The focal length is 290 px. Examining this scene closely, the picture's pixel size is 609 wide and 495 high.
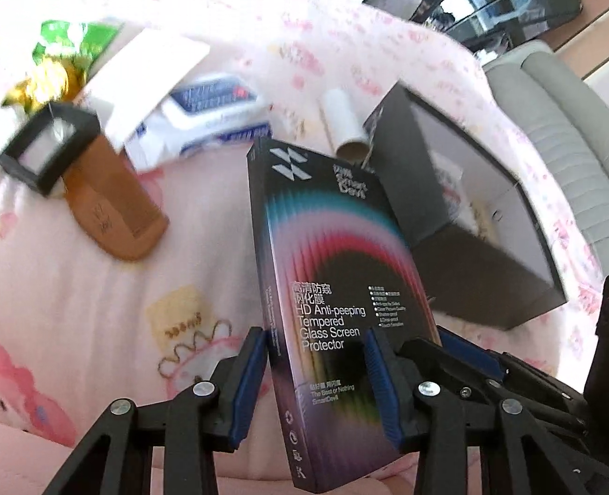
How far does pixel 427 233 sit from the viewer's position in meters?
0.204

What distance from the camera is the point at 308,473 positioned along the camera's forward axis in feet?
0.283

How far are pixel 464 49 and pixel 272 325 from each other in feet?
4.427

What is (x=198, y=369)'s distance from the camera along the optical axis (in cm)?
16.1

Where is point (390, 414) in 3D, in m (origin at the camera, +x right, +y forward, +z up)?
(0.025, 0.071, -0.048)

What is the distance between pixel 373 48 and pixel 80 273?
821mm

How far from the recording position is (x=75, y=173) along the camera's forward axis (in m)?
0.159

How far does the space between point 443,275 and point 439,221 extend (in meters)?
0.076

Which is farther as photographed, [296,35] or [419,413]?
[296,35]

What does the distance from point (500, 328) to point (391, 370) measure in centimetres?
37.8

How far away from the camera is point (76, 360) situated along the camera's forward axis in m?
0.121

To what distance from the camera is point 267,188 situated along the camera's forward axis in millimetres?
152

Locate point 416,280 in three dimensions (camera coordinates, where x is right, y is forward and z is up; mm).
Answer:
(73, 176, -21)

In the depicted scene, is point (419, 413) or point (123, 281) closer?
point (419, 413)

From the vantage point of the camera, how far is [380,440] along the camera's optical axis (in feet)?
0.339

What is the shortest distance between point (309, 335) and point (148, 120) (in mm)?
201

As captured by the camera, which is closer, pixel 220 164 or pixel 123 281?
pixel 123 281

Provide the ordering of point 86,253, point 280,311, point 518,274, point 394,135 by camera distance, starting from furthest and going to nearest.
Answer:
point 394,135 → point 518,274 → point 86,253 → point 280,311

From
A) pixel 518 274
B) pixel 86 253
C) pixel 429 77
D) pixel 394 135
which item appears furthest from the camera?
pixel 429 77

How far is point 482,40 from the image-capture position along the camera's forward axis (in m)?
1.379

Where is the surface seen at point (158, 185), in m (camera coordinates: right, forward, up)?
(-0.112, 0.197, 0.048)

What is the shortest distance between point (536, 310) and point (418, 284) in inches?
11.48

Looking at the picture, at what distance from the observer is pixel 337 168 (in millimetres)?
192
